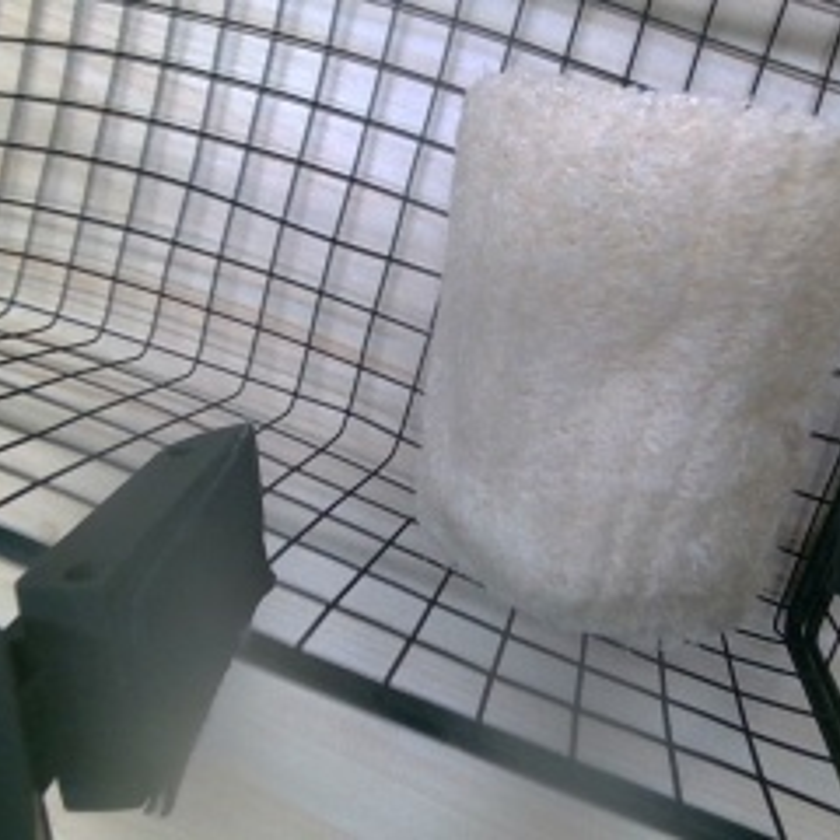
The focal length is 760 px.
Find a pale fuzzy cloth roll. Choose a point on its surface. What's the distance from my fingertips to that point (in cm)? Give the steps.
Where the fingertips would meet: at (542, 463), depth: about 11.2 cm
Pale fuzzy cloth roll: at (677, 218), depth: about 9.4 cm
Ahead = object depth - fingertip depth = 9.4 - 11.2 = -1.8 cm
Right of the fingertips: about 1.5 cm
Down from the fingertips: about -3.1 cm
Distance = sqrt(ahead^2 + right^2 + down^2) = sqrt((-1.8)^2 + 1.5^2 + (-3.1)^2) = 3.9 cm
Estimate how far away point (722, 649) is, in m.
0.167
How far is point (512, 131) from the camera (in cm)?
10.3
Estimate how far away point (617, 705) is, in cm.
17.4
